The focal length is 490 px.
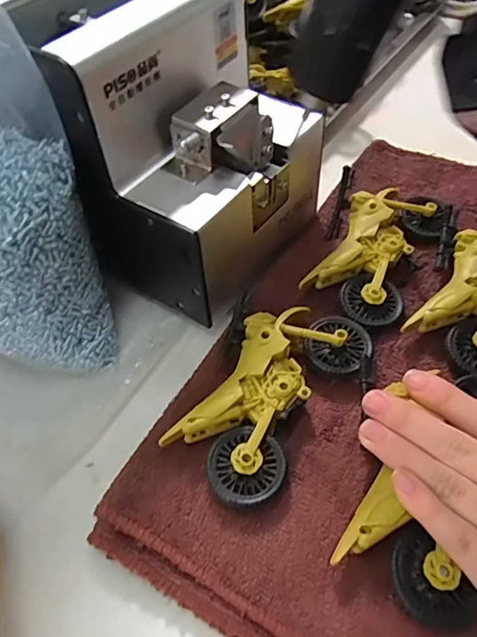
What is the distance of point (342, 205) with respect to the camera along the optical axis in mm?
331

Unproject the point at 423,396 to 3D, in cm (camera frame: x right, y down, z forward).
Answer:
(8.7, 3.7, 22.8)

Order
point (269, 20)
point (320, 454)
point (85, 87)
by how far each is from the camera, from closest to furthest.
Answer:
point (85, 87), point (320, 454), point (269, 20)

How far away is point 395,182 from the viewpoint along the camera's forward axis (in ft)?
1.223

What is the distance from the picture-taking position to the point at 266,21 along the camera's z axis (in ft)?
1.372

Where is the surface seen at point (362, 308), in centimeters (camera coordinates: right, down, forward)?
(7.3, -0.6, 28.7)

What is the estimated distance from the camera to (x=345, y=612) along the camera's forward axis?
0.197 meters

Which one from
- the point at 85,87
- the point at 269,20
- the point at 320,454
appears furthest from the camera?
the point at 269,20

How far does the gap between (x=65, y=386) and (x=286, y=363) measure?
12.3cm

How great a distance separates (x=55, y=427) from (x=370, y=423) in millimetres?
159

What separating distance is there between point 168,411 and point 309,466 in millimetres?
78

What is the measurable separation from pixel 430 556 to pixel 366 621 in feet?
0.122

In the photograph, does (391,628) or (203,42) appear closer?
(391,628)

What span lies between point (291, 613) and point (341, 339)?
13.1 centimetres

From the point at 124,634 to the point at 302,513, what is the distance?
3.59 inches

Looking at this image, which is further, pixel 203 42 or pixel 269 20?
pixel 269 20

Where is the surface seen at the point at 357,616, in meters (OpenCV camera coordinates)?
(0.049, 0.122, 0.196)

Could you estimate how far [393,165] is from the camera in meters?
0.383

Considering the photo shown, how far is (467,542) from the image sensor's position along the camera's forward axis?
0.624ft

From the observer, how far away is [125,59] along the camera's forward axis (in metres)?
0.226

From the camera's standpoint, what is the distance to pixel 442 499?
0.199 m

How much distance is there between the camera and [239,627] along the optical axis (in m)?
0.195
